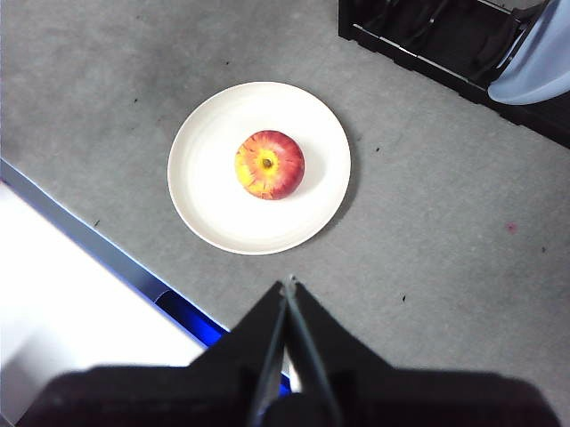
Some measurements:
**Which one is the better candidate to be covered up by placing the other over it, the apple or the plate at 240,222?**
the apple

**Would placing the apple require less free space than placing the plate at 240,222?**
yes

